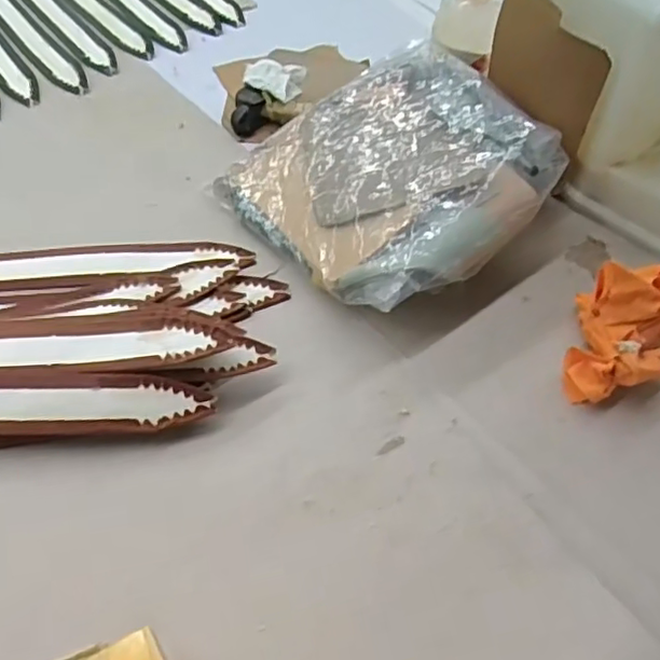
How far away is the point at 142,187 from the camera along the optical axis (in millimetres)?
554

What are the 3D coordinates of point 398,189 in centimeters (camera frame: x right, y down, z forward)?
(5.0, -10.3, 48.3)

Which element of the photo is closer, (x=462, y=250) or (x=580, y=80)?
(x=462, y=250)

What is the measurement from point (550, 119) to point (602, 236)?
4.13 inches

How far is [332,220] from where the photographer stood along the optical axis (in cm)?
47.9

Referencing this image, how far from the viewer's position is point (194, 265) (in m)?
0.478

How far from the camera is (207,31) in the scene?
0.722 meters

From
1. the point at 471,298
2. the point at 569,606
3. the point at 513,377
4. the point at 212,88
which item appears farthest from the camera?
the point at 212,88

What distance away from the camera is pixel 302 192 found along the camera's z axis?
506 millimetres

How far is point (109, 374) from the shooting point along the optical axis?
0.394 metres

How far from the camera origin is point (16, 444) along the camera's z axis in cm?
39.9

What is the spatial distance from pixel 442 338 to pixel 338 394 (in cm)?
8.8

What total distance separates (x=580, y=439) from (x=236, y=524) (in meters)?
0.215

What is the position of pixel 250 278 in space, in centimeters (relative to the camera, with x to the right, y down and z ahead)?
(-5.8, -3.8, 48.3)

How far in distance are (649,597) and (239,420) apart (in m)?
0.248

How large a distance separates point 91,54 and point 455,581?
2.042 feet

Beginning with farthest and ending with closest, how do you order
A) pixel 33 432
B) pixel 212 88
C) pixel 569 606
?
pixel 212 88, pixel 33 432, pixel 569 606

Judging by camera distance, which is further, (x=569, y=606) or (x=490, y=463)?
(x=490, y=463)

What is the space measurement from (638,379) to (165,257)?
341mm

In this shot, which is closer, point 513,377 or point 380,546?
point 380,546

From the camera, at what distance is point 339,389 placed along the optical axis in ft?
1.394

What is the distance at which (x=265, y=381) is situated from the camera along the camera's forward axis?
43.1cm

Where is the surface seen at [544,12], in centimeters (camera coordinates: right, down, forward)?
(16.2, -24.0, 49.8)
